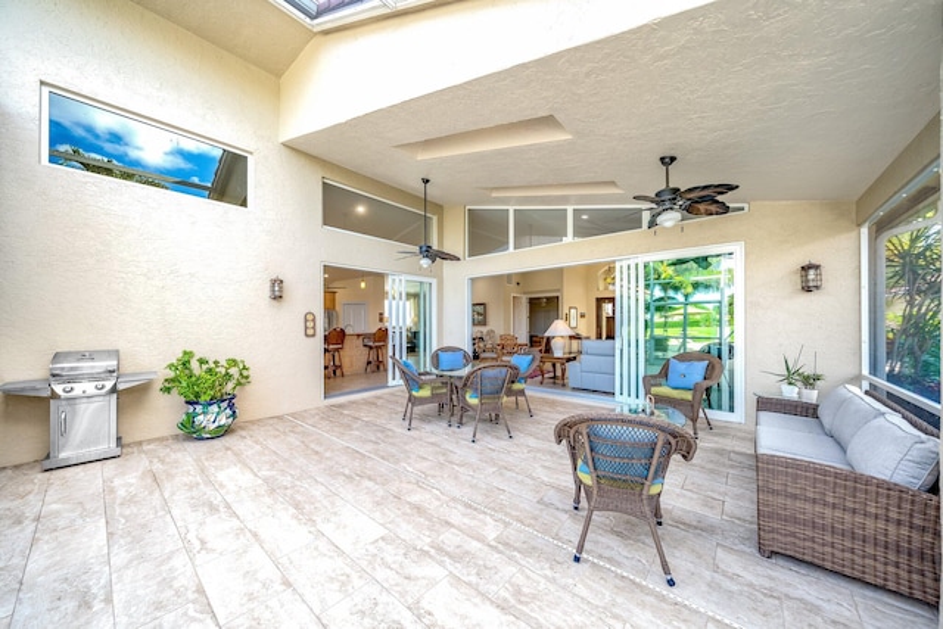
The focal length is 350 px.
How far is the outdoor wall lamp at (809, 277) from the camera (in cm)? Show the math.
Edge pixels: (811, 262), (811, 292)
Physical size ≈ 36.7 cm
Size in pixels = 292 - 262 = 30 px
Distance = focal length × physical size / size in pixels = 350 × 36.7 / 30 = 428.2 cm
